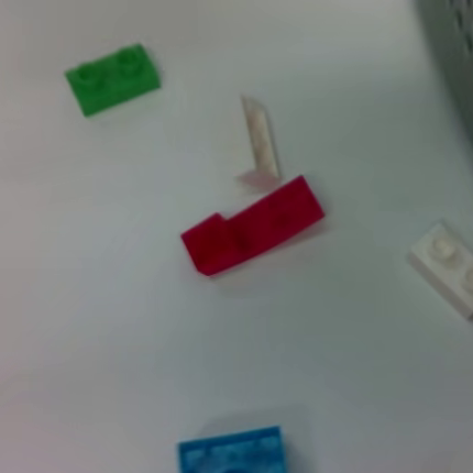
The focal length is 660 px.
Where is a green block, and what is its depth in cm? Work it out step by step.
Pixel: (109, 81)
Edge pixels: (75, 94), (152, 63)
Span in pixels = sqrt((152 - 75)^2 + (94 - 63)^2) = 83 px
Actual span ≈ 3.1 cm
Depth = focal length * actual span / span in pixels = 660 * 3.1 / 83 = 24.7 cm
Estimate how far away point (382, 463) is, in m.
0.212
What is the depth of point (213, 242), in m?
0.228
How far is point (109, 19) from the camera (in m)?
0.273
